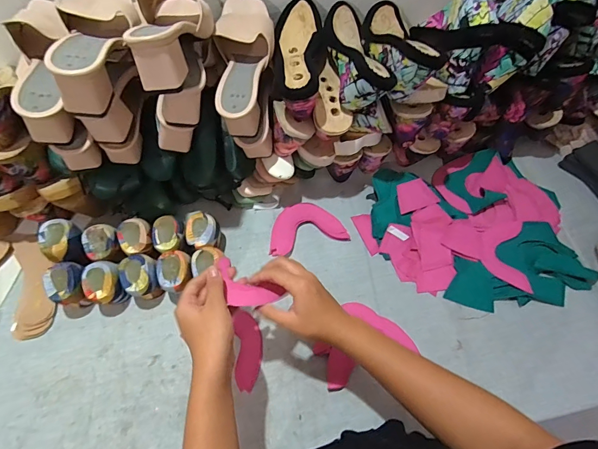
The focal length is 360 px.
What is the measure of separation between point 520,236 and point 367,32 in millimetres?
438

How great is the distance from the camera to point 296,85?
0.491m

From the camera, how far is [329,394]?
529mm

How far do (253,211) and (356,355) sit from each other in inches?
13.74

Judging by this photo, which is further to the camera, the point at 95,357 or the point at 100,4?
the point at 95,357

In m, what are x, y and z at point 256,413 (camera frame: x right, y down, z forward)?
(-0.060, 0.266, 0.518)

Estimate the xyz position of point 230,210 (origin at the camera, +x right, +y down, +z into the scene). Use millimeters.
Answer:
(-127, -27, 678)

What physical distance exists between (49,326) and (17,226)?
0.198 metres

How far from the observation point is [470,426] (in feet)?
1.127

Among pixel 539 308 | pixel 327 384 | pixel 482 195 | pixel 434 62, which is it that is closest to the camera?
pixel 434 62

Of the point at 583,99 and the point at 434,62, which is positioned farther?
the point at 583,99

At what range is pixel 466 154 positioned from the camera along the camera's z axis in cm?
71.1

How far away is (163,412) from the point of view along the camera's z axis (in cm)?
51.6

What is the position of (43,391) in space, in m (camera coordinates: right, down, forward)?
(-0.363, 0.236, 0.525)

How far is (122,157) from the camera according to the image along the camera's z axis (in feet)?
1.791

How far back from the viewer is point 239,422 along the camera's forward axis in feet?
1.684

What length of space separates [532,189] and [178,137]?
640 millimetres

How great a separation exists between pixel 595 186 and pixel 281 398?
27.10 inches

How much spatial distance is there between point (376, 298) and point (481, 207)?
26.5 centimetres

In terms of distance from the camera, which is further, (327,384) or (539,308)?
(539,308)

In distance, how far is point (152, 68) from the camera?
0.394 m

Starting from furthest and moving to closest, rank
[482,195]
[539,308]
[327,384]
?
1. [482,195]
2. [539,308]
3. [327,384]

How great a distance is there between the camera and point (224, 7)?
566mm
